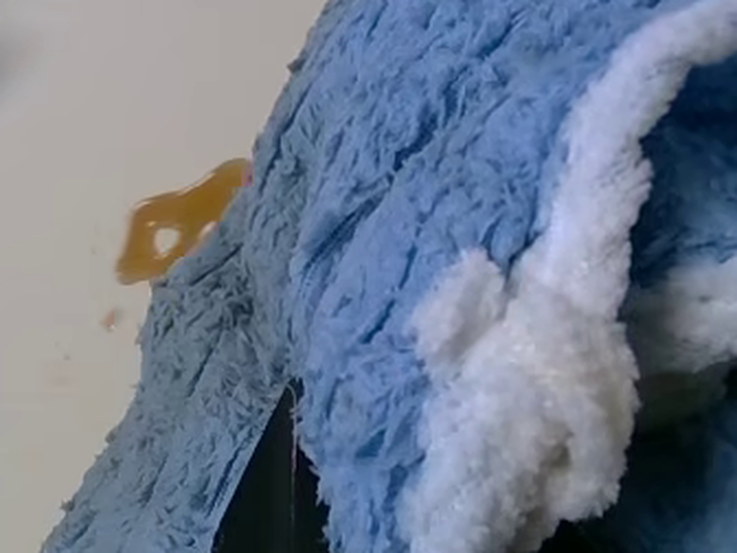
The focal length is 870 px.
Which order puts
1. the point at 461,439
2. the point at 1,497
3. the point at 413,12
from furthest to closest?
the point at 1,497 → the point at 413,12 → the point at 461,439

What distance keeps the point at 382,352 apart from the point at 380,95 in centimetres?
3.4

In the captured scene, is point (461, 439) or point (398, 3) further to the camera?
point (398, 3)

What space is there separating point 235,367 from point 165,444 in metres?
0.016

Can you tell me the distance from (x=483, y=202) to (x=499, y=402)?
0.020 metres

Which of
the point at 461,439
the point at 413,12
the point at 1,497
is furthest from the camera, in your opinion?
the point at 1,497

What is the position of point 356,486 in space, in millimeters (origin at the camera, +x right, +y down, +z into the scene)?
(-1, 19, 77)

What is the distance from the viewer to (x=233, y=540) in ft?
0.273

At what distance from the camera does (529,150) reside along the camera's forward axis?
0.082 metres

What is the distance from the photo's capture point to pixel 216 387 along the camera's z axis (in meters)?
0.120

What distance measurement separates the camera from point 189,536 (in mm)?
107

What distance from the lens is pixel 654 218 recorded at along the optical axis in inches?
3.36

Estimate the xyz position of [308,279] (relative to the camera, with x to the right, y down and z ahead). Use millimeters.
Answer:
(-7, 0, 95)

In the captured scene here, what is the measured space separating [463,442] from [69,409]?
121 mm

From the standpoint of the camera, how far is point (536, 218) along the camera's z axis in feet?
0.261

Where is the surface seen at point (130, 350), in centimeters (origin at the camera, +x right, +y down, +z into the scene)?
(-4.7, 1.4, 16.6)

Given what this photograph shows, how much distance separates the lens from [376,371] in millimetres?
79

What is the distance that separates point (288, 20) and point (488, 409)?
0.128 metres

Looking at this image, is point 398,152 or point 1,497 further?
point 1,497

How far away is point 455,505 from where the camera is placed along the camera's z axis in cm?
7.0

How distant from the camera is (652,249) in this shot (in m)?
0.085

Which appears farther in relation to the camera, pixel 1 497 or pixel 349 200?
pixel 1 497
